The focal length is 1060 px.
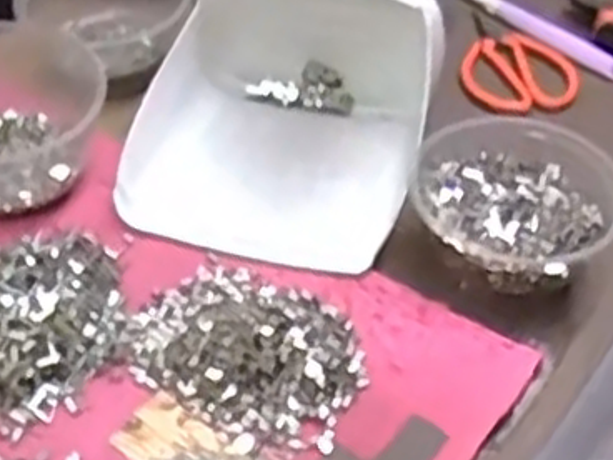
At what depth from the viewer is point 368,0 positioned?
59.4cm

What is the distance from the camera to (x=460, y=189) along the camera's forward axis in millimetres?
537

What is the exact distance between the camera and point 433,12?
579mm

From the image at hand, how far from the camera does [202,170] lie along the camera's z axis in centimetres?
58.3

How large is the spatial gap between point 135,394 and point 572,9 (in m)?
0.42

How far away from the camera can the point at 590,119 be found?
2.123 ft

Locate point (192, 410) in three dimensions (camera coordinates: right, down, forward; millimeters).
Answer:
(-51, 81, 472)

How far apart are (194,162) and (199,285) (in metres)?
0.09

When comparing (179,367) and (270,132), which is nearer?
(179,367)

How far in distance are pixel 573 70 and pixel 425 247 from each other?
20.5 cm

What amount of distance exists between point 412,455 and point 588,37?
1.159 feet

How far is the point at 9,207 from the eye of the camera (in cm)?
54.3

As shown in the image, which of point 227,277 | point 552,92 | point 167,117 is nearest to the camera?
point 227,277

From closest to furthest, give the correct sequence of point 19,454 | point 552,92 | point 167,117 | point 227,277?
1. point 19,454
2. point 227,277
3. point 167,117
4. point 552,92

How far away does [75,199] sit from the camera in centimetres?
57.3

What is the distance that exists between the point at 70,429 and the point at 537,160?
10.87 inches

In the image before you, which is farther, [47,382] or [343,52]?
[343,52]

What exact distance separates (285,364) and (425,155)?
14.2 cm

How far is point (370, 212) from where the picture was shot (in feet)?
1.88

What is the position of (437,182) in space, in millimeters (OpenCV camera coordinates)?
(67, -24, 543)

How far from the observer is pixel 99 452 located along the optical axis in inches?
18.04

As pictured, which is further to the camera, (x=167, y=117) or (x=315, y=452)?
(x=167, y=117)

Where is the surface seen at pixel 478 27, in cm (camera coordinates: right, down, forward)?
(11.7, -13.7, 72.5)
